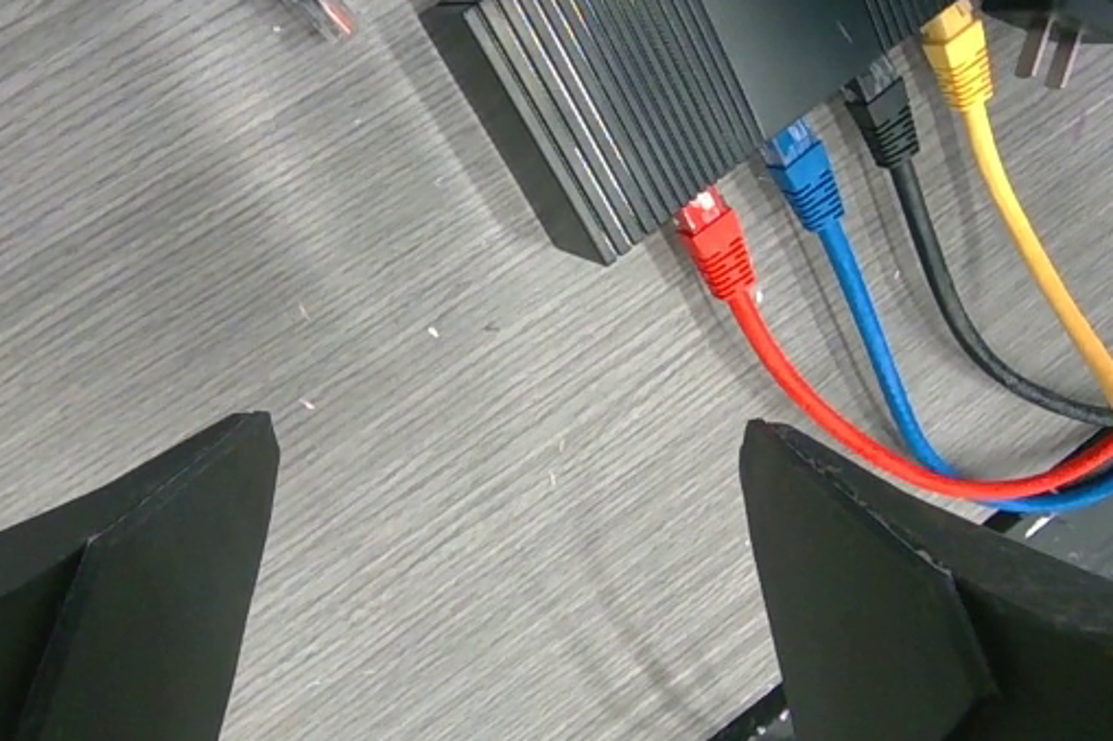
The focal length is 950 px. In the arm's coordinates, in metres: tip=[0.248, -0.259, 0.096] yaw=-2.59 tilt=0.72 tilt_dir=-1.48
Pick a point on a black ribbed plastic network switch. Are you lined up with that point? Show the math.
Black ribbed plastic network switch: at (681, 20)
Where the gripper would land if lowered straight down: (377, 316)
Error right in the image ≈ 0.063 m
Error up in the image ≈ 0.068 m
Image right, in the arm's axes = (cos(yaw), sin(yaw)) = (cos(-2.59), sin(-2.59)) = (-0.852, -0.524)
Image up, in the arm's axes = (-sin(yaw), cos(yaw)) = (0.524, -0.852)
Move = error right * image right + error up * image up = 0.063 * (-0.852, -0.524) + 0.068 * (0.524, -0.852) = (-0.018, -0.091) m
Goal = tip + move = (0.248, -0.259) + (-0.018, -0.091) = (0.230, -0.350) m
Distance to move = sqrt((-0.018)^2 + (-0.091)^2) = 0.093 m
Lined up (within 0.02 m)? 0.093 >= 0.02, so no
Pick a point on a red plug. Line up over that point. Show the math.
Red plug: at (711, 239)
Where the gripper would land if lowered straight down: (377, 316)
Error right in the image ≈ 0.081 m
Error up in the image ≈ 0.017 m
Image right, in the arm's axes = (cos(yaw), sin(yaw)) = (cos(-2.59), sin(-2.59)) = (-0.852, -0.524)
Image up, in the arm's axes = (-sin(yaw), cos(yaw)) = (0.524, -0.852)
Move = error right * image right + error up * image up = 0.081 * (-0.852, -0.524) + 0.017 * (0.524, -0.852) = (-0.060, -0.057) m
Goal = tip + move = (0.248, -0.259) + (-0.060, -0.057) = (0.188, -0.316) m
Distance to move = sqrt((-0.060)^2 + (-0.057)^2) = 0.083 m
Lined up before moving (within 0.02 m)? 0.083 >= 0.02, so no
